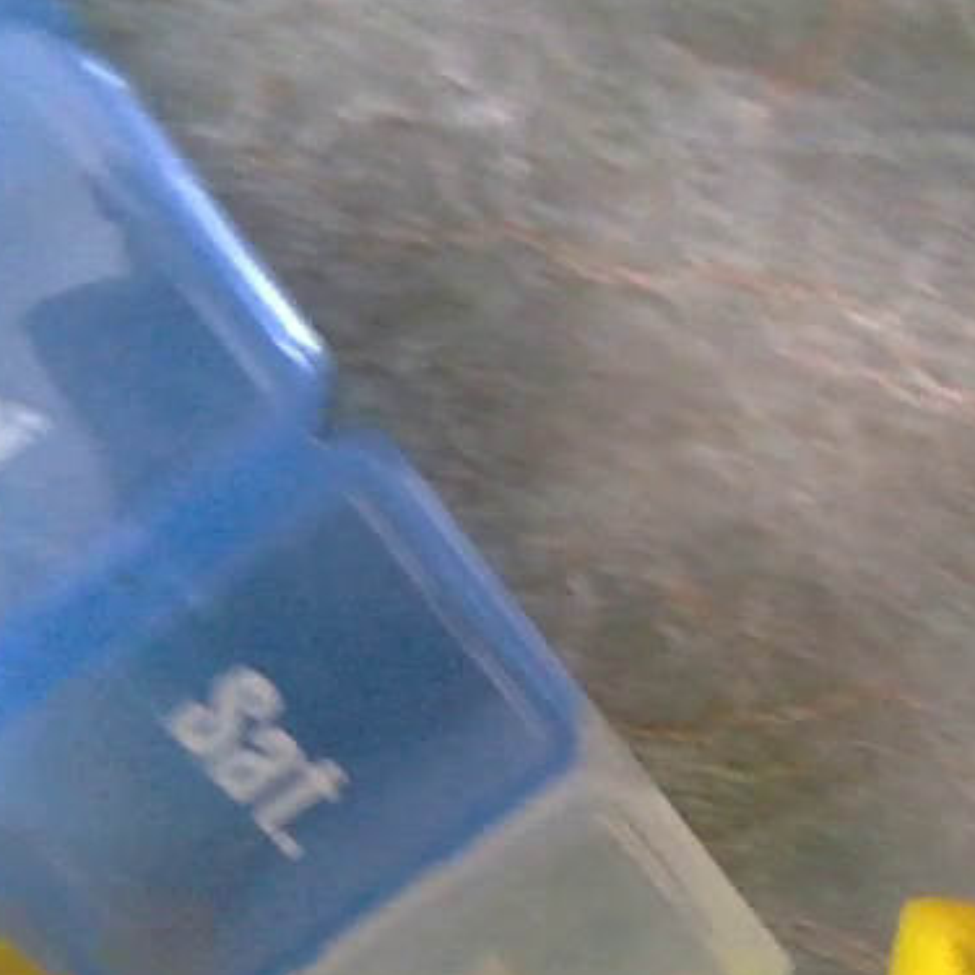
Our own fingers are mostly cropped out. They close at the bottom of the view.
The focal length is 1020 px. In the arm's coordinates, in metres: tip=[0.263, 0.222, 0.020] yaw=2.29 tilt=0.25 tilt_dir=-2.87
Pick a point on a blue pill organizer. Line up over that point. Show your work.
Blue pill organizer: pixel (157, 601)
Going straight down, the gripper lands at: (553, 913)
Gap right in the image ≈ -0.027 m
Gap up in the image ≈ 0.040 m
Image right, in the arm's axes = (cos(yaw), sin(yaw)) = (cos(2.29), sin(2.29)) = (-0.659, 0.752)
Image up, in the arm's axes = (-sin(yaw), cos(yaw)) = (-0.752, -0.659)
Move = gap right · image right + gap up · image up = -0.027 · (-0.659, 0.752) + 0.040 · (-0.752, -0.659) = (-0.012, -0.047) m
Target = tip + move = (0.263, 0.222) + (-0.012, -0.047) = (0.251, 0.175) m
Length of the move = √((-0.012)² + (-0.047)²) = 0.049 m
Already lined up (within 0.02 m)? 0.049 ≥ 0.02, so no
